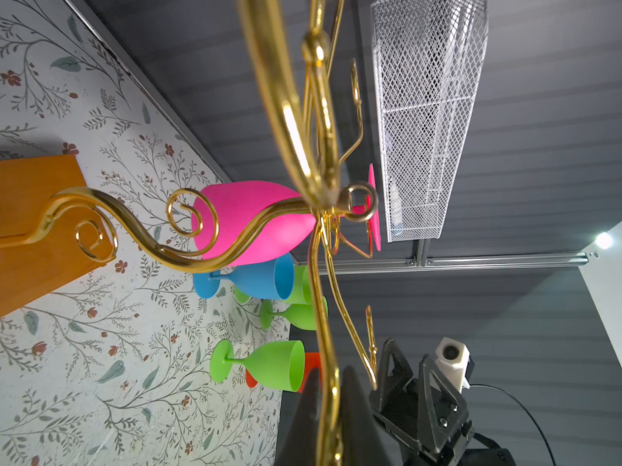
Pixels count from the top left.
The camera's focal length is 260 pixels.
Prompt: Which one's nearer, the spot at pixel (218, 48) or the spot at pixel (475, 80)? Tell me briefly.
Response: The nearer one is the spot at pixel (475, 80).

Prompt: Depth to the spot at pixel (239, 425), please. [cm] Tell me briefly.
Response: Roughly 59.3 centimeters.

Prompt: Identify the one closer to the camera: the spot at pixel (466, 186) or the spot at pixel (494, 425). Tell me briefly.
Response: The spot at pixel (466, 186) is in front.

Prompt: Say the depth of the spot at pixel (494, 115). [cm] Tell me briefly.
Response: Approximately 42.5 centimeters.

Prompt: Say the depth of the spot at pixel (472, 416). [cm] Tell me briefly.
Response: Its depth is about 69.2 centimeters.

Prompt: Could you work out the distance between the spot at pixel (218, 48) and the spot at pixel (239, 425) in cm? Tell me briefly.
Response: Looks like 68.5 centimeters.

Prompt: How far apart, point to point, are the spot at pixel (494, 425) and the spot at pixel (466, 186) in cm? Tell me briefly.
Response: My estimate is 61.0 centimeters.

